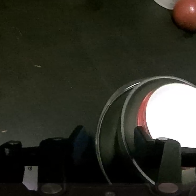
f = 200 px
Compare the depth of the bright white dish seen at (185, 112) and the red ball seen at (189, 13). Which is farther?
red ball
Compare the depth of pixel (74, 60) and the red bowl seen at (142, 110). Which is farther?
pixel (74, 60)
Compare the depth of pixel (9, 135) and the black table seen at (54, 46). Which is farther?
black table seen at (54, 46)
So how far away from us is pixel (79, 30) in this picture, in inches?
11.9
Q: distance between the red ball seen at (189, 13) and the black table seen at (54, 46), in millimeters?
258
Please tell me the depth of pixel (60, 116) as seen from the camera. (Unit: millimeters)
225
